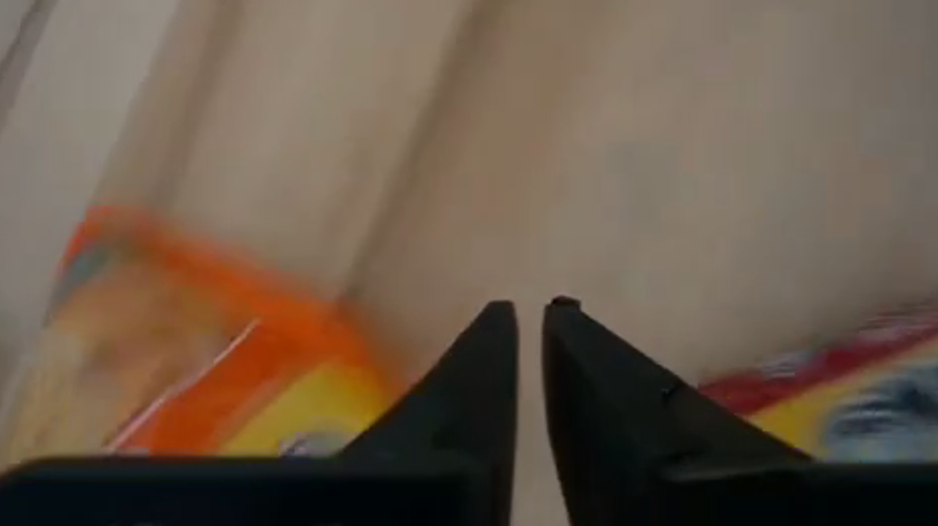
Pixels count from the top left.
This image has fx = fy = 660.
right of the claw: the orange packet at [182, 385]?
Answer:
no
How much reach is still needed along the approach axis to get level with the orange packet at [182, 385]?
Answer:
Estimated 4.3 centimetres.
